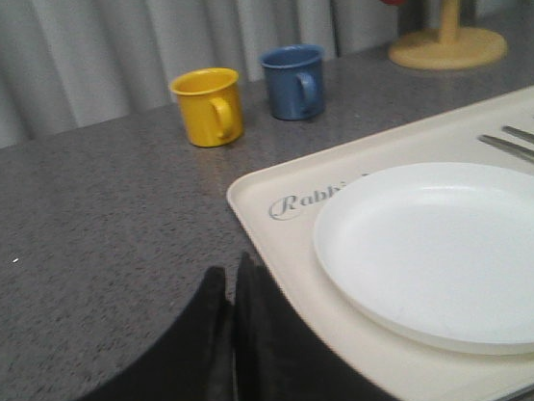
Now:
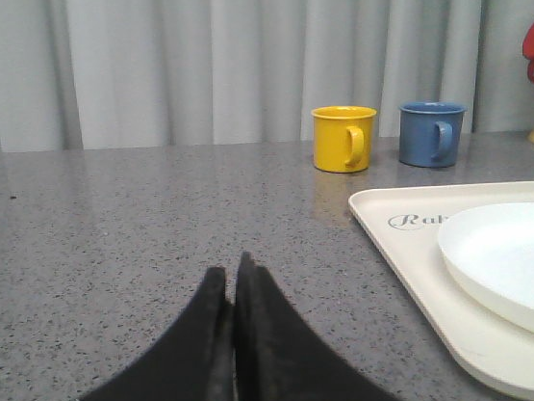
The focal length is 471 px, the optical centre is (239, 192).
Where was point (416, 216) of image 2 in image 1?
[294, 197]
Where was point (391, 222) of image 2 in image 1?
[271, 211]
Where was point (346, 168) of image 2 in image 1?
[221, 141]
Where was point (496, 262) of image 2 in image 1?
[371, 246]
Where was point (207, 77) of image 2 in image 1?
[46, 57]
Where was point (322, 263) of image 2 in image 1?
hidden
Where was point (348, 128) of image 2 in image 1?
[212, 102]
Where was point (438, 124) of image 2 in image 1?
[299, 77]
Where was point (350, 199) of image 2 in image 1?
[228, 192]
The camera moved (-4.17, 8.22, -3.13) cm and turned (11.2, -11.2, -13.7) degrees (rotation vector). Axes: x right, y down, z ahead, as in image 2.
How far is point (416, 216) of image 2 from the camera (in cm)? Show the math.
Same point in image 1: (294, 197)
Lens distortion: small
Corrected for the turn = (294, 197) rotated by (-11.2, 11.2, 13.7) degrees = (378, 318)
Parallax in y = 318 - 216 = 102 px
Pixels from centre = 318 - 192 = 126 px
Depth = (focal length × move down - pixels from centre × move ahead) / parallax = (471 × 8.22 - 126 × (-3.13)) / 102 = (3871.62 - (-394.38)) / 102 = 4266 / 102 = 41.8 cm
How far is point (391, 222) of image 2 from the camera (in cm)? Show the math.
Same point in image 1: (271, 211)
Lens distortion: small
Corrected for the turn = (271, 211) rotated by (-11.2, 11.2, 13.7) degrees = (350, 326)
Parallax in y = 326 - 222 = 104 px
Pixels from centre = 326 - 192 = 134 px
Depth = (focal length × move down - pixels from centre × move ahead) / parallax = (471 × 8.22 - 134 × (-3.13)) / 104 = (3871.62 - (-419.42)) / 104 = 4291.04 / 104 = 41.3 cm
